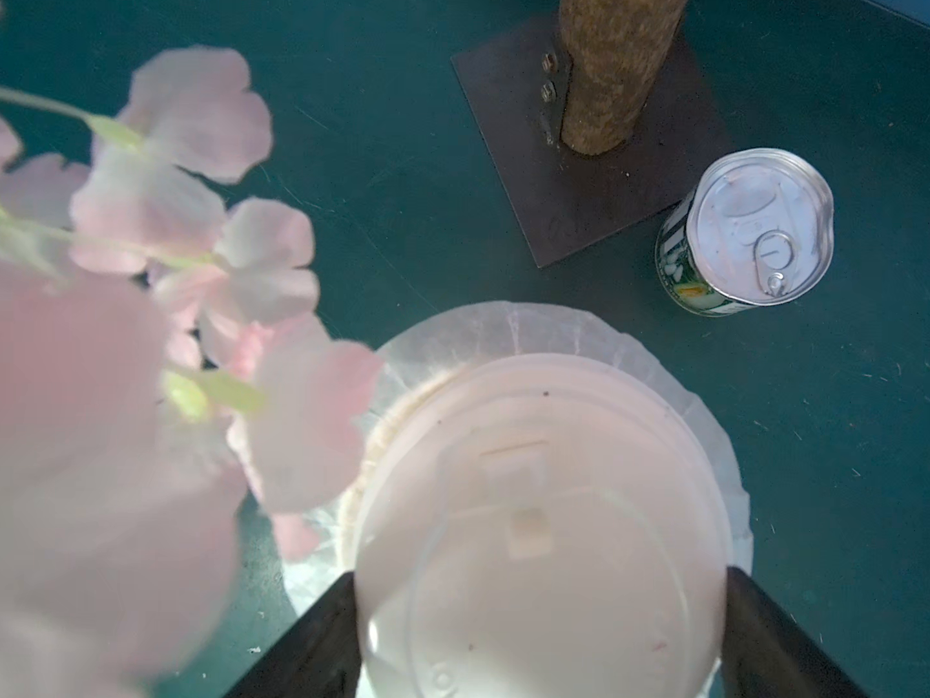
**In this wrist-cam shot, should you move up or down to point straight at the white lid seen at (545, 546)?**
Should be up.

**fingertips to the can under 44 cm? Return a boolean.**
true

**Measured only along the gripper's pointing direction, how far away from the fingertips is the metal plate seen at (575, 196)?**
Around 23.7 cm to go.

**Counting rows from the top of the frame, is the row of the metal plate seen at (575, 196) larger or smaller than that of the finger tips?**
The row number is smaller for the metal plate seen at (575, 196).

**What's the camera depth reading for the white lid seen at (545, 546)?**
Maybe 8.6 cm.

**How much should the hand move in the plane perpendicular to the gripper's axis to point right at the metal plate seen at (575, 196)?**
The offset is 2.9 cm right and 5.3 cm up.

